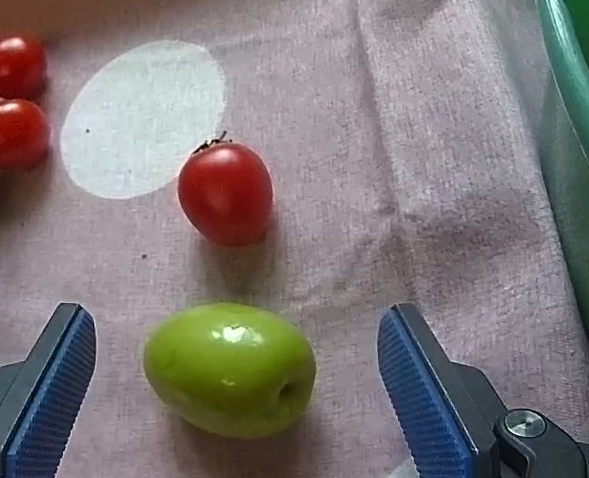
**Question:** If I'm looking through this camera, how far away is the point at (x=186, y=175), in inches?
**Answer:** Approximately 6.3 in.

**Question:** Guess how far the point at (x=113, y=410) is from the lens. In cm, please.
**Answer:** Approximately 15.6 cm.

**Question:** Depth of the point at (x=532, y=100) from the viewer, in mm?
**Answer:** Approximately 142 mm.

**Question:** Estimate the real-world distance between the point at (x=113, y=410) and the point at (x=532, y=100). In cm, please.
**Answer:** Approximately 14.8 cm.

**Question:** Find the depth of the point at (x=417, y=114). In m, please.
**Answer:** Approximately 0.154 m.

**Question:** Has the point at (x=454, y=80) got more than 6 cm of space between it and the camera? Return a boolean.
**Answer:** True

